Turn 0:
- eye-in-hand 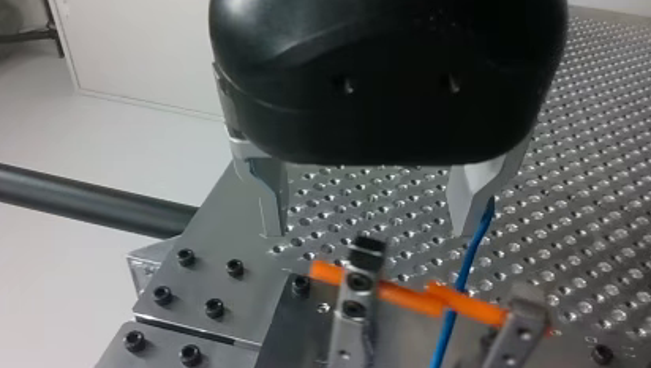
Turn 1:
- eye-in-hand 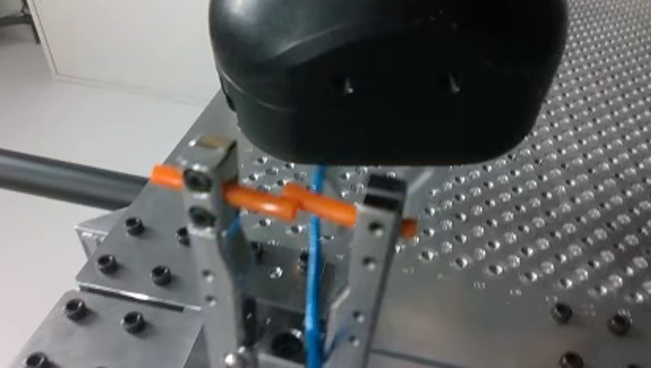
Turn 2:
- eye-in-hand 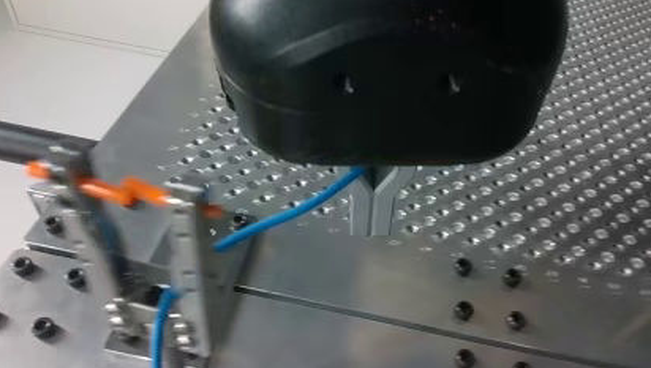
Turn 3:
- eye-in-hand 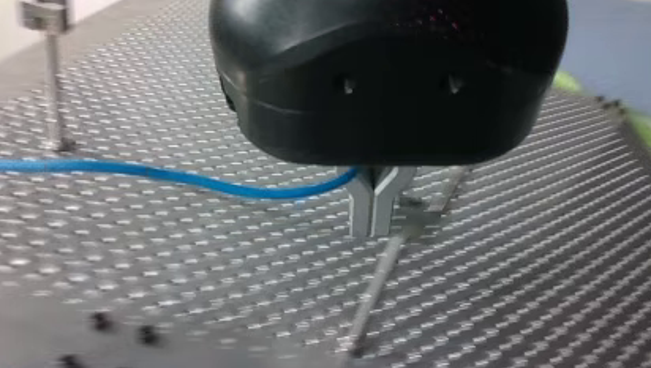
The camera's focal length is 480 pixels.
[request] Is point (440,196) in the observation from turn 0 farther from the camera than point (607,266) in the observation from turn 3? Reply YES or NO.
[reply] NO
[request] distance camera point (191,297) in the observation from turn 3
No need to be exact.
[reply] 13 in
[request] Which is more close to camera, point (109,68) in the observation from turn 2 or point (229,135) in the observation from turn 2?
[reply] Point (229,135) in the observation from turn 2
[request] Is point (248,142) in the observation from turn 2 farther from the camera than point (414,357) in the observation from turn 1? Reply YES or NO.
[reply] YES
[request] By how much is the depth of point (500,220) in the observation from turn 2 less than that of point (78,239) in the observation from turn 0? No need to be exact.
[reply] 36 in
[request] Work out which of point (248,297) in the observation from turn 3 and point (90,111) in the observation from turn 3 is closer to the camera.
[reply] Point (248,297) in the observation from turn 3
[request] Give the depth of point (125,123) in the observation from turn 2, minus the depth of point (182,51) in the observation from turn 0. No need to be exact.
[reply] -46 in
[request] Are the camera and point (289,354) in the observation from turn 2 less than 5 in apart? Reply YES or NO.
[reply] NO
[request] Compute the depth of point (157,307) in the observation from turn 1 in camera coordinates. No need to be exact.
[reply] 10 in
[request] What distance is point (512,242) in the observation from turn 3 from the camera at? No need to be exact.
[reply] 18 in
